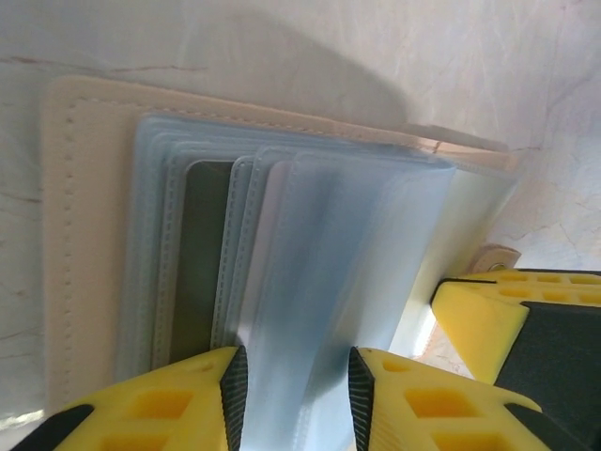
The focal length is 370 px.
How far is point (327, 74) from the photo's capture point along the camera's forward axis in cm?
8.7

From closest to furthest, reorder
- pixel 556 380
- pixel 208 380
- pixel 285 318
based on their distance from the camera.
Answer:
pixel 208 380
pixel 285 318
pixel 556 380

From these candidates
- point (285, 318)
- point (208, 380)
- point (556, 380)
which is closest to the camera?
point (208, 380)

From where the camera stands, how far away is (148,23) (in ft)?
0.20

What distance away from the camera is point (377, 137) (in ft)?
0.34

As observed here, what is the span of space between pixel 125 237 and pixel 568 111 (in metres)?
0.20

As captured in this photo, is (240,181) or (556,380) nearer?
(240,181)

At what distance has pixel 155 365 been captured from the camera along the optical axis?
83mm

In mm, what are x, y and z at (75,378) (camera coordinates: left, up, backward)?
(49, -34, -82)

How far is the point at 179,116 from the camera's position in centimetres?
7.2

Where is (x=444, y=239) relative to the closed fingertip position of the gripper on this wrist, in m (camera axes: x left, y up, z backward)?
(-0.057, 0.030, -0.051)

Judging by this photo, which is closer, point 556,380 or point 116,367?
point 116,367

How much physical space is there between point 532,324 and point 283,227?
9.4cm

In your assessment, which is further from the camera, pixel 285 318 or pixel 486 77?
pixel 486 77

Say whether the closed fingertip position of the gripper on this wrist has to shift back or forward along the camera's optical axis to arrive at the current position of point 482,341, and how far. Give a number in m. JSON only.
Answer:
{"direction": "forward", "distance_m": 0.040}

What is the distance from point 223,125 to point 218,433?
5.8cm

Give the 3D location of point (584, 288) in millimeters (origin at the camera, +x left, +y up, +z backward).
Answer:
(-106, -23, -134)

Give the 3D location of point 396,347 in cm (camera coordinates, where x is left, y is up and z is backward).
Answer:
(-4.3, -5.1, -15.6)

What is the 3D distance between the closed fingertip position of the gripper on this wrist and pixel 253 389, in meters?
0.02

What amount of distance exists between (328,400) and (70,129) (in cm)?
9.4

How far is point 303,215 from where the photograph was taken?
81mm

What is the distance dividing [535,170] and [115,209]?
0.604ft

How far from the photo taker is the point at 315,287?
91 millimetres

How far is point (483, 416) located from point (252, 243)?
0.05 meters

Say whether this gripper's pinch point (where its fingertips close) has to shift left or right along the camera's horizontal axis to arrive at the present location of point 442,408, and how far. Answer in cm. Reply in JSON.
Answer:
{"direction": "right", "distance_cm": 2.7}

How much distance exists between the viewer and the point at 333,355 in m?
0.10

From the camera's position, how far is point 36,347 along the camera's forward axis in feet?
0.24
